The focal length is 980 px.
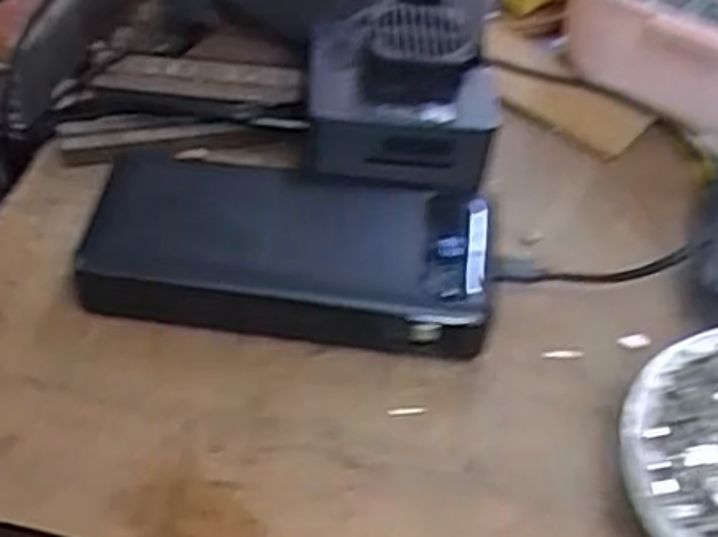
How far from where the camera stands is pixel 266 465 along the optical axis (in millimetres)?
324

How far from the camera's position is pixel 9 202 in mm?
407

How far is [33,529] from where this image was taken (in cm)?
30.3

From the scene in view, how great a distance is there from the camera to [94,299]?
0.361 metres

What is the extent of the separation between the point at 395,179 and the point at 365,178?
1.2 cm

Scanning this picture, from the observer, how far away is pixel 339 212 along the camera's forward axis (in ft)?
1.235

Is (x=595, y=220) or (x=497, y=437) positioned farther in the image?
(x=595, y=220)

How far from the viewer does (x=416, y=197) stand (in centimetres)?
39.2

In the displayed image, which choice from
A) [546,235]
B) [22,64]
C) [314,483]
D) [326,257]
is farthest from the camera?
[22,64]

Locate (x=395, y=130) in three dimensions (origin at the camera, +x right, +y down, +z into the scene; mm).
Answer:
(14, -55, 391)

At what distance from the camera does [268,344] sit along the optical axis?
359mm

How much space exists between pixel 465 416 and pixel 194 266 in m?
0.110

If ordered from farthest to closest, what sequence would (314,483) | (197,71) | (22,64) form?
(22,64) → (197,71) → (314,483)

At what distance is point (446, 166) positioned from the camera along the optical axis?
40.0 cm

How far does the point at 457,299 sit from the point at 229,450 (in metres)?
0.094

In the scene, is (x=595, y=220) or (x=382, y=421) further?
(x=595, y=220)

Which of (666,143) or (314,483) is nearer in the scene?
(314,483)

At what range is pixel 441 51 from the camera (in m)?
0.398

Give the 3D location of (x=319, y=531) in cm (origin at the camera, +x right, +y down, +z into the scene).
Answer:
(-1.3, 8.2, 31.0)

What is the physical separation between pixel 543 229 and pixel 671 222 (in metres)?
0.057

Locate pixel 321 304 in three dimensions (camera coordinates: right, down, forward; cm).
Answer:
(-1.4, 1.3, 34.5)

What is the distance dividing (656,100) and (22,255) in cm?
28.3

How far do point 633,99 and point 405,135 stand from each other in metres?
0.121
